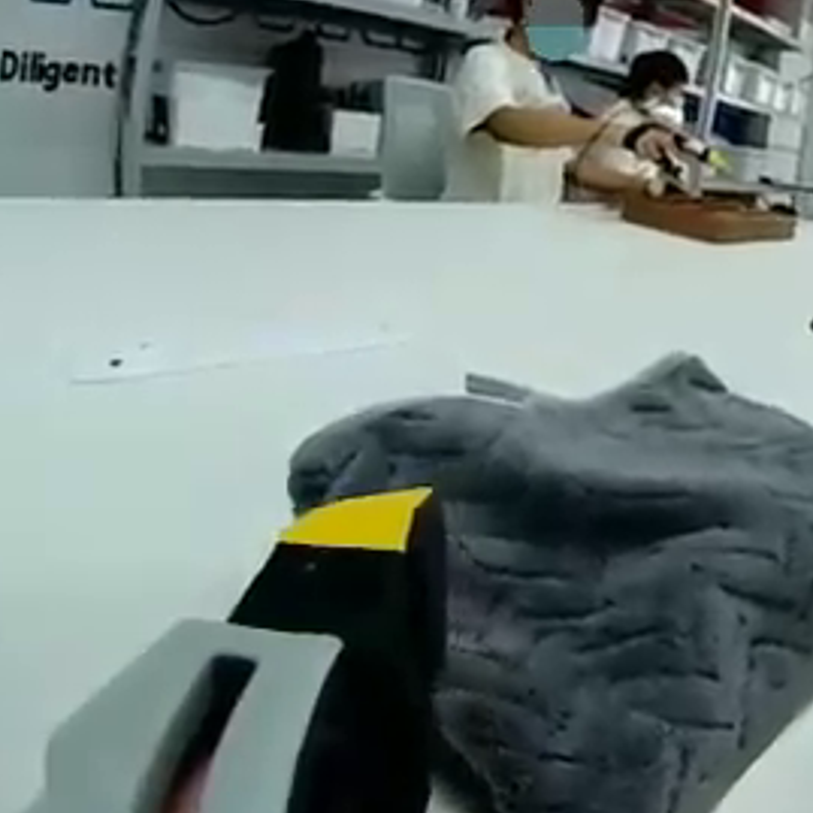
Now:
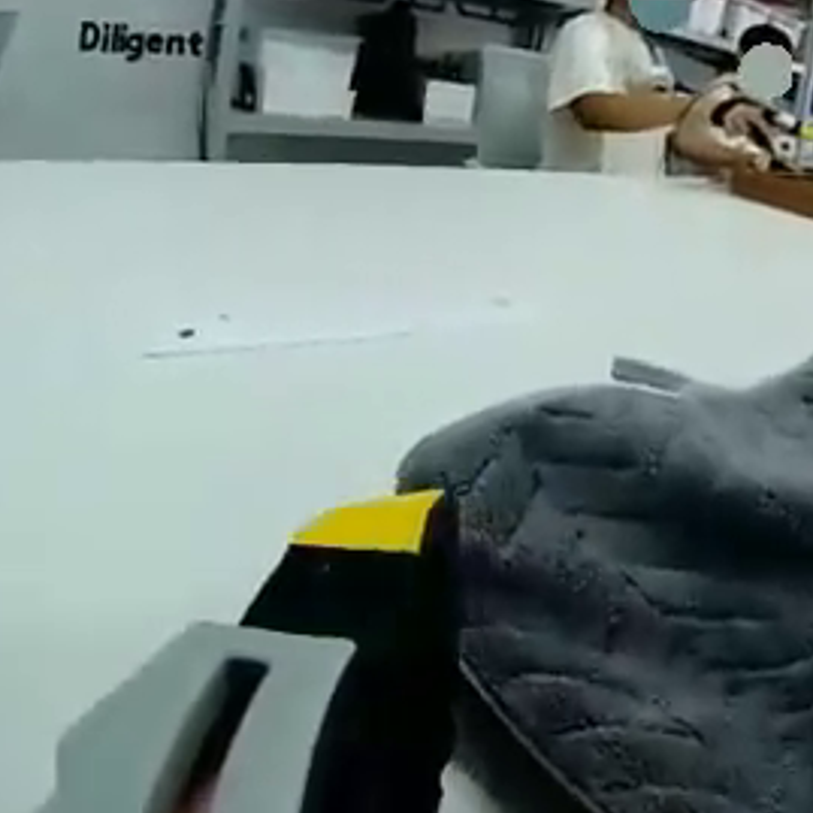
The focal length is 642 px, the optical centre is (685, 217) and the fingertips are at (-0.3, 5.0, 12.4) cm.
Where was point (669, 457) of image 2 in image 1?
[493, 450]
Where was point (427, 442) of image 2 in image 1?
[310, 441]
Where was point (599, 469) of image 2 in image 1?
[441, 461]
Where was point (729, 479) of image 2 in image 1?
[545, 467]
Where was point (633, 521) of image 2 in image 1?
[466, 502]
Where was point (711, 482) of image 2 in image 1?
[530, 470]
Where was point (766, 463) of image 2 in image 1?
[580, 456]
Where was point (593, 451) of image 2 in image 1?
[434, 447]
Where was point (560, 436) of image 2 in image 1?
[409, 435]
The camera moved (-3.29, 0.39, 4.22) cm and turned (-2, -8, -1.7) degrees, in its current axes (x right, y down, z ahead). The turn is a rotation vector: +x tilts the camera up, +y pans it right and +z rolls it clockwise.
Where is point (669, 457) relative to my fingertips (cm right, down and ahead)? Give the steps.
In image 1: (493, 450)
Lens distortion: too large to triangulate
Depth by eye ≈ 16.9 cm
Right of the camera ≈ -0.4 cm
Down from the camera ≈ 6.6 cm
From the fingertips = (right, down, depth) − fingertips = (-0.4, 6.6, 16.9) − (-0.3, 5.0, 12.4) = (-0.1, 1.6, 4.5) cm
Between the fingers? no
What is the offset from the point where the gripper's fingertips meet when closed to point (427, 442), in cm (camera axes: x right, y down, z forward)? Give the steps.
In image 1: (310, 441)
Lens distortion: too large to triangulate
Depth by eye ≈ 16.2 cm
Right of the camera ≈ -7.2 cm
Down from the camera ≈ 6.3 cm
From the fingertips = (right, down, depth) − fingertips = (-7.2, 6.3, 16.2) − (-0.3, 5.0, 12.4) = (-6.9, 1.3, 3.8) cm
Between the fingers? no
